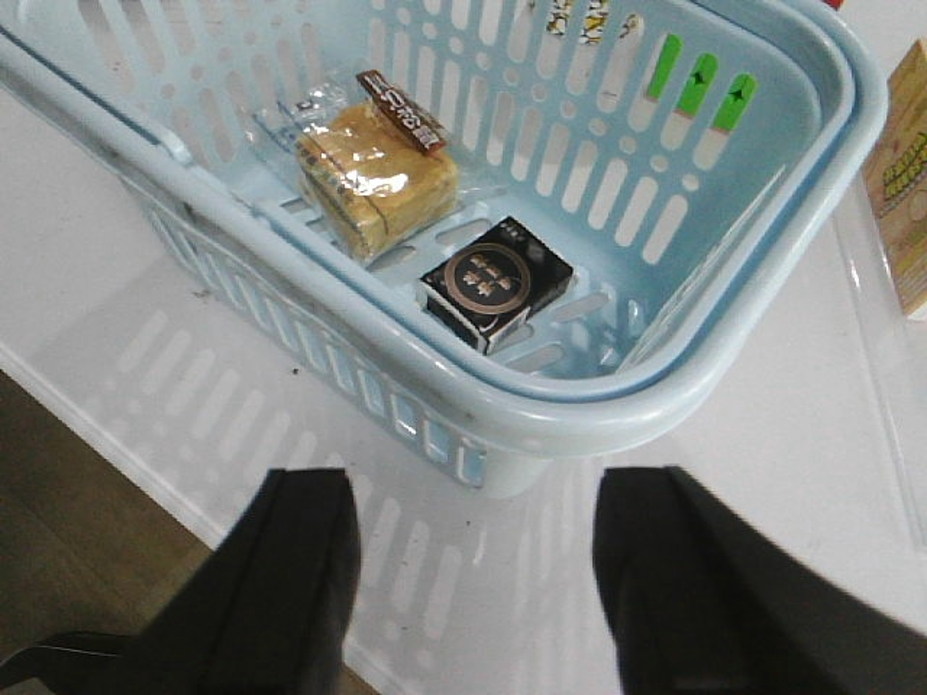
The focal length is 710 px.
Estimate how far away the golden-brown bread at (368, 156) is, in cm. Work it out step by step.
Physical size: about 8.2 cm
Edge pixels: (342, 112), (413, 230)
Size in pixels = sqrt((413 - 342)^2 + (230 - 112)^2) = 138 px
Depth = focal length * physical size / size in pixels = 710 * 8.2 / 138 = 42.2 cm
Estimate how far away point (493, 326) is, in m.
0.38
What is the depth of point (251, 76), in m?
0.41
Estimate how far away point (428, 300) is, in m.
0.40
